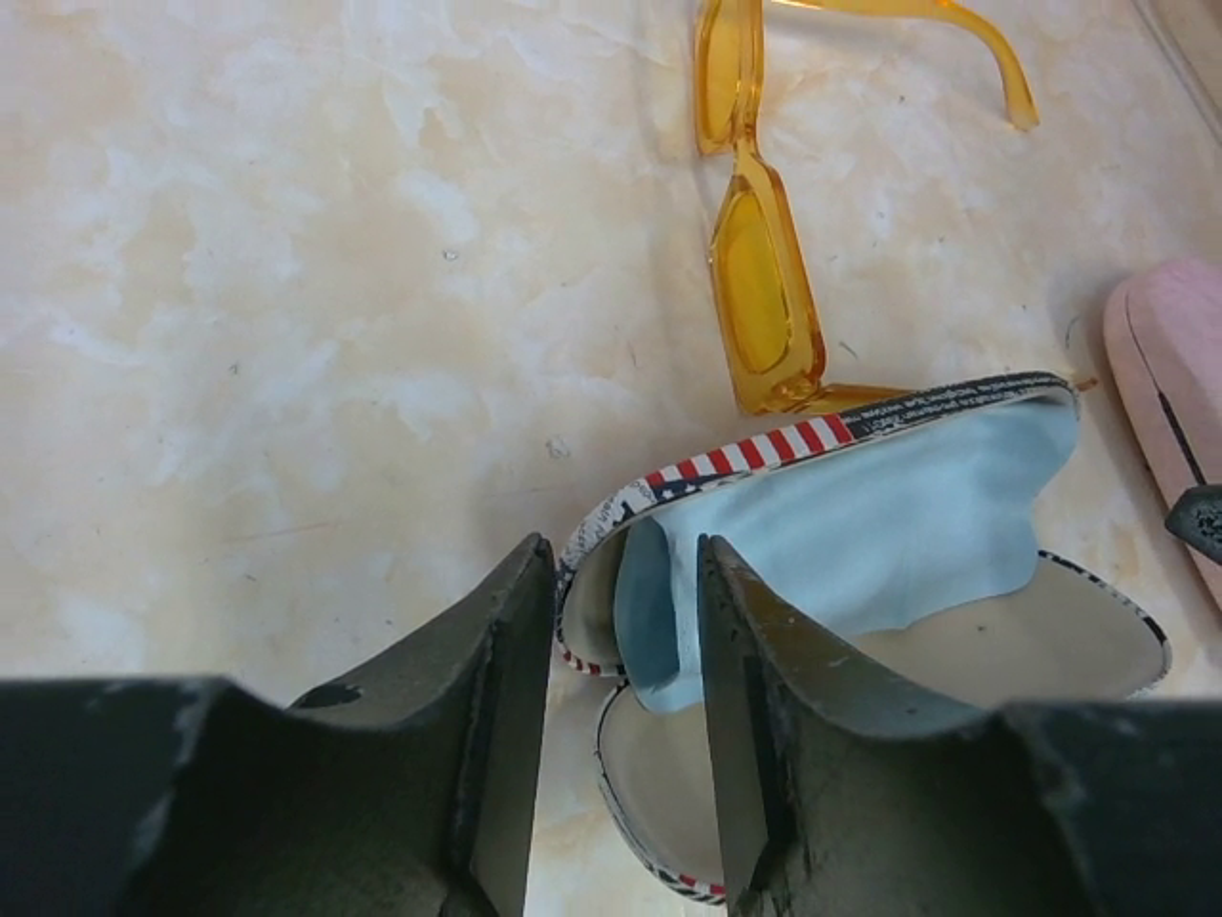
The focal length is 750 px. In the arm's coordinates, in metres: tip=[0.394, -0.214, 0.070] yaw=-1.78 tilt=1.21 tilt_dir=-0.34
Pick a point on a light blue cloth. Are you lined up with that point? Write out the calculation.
Light blue cloth: at (898, 516)
Spot straight below the gripper: (611, 563)
Error right in the picture ≈ 0.086 m
Error up in the picture ≈ 0.020 m
Picture right, in the arm's axes = (cos(yaw), sin(yaw)) = (cos(-1.78), sin(-1.78)) = (-0.208, -0.978)
Picture up, in the arm's axes = (-sin(yaw), cos(yaw)) = (0.978, -0.208)
Move = error right × picture right + error up × picture up = 0.086 × (-0.208, -0.978) + 0.020 × (0.978, -0.208) = (0.002, -0.088) m
Goal = tip + move = (0.394, -0.214) + (0.002, -0.088) = (0.396, -0.302) m
Distance to move = √(0.002² + (-0.088)²) = 0.088 m
Lined up (within 0.02 m)? 0.088 ≥ 0.02, so no
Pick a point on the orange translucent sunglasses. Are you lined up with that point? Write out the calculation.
Orange translucent sunglasses: at (760, 287)
Spot straight below the gripper: (611, 563)
Error right in the picture ≈ 0.043 m
Error up in the picture ≈ 0.079 m
Picture right, in the arm's axes = (cos(yaw), sin(yaw)) = (cos(-1.78), sin(-1.78)) = (-0.208, -0.978)
Picture up, in the arm's axes = (-sin(yaw), cos(yaw)) = (0.978, -0.208)
Move = error right × picture right + error up × picture up = 0.043 × (-0.208, -0.978) + 0.079 × (0.978, -0.208) = (0.068, -0.058) m
Goal = tip + move = (0.394, -0.214) + (0.068, -0.058) = (0.462, -0.272) m
Distance to move = √(0.068² + (-0.058)²) = 0.089 m
Lined up (within 0.02 m)? 0.089 ≥ 0.02, so no
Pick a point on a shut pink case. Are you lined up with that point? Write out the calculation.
Shut pink case: at (1169, 381)
Spot straight below the gripper: (611, 563)
Error right in the picture ≈ 0.201 m
Error up in the picture ≈ 0.075 m
Picture right, in the arm's axes = (cos(yaw), sin(yaw)) = (cos(-1.78), sin(-1.78)) = (-0.208, -0.978)
Picture up, in the arm's axes = (-sin(yaw), cos(yaw)) = (0.978, -0.208)
Move = error right × picture right + error up × picture up = 0.201 × (-0.208, -0.978) + 0.075 × (0.978, -0.208) = (0.032, -0.212) m
Goal = tip + move = (0.394, -0.214) + (0.032, -0.212) = (0.426, -0.426) m
Distance to move = √(0.032² + (-0.212)²) = 0.214 m
Lined up (within 0.02 m)? 0.214 ≥ 0.02, so no
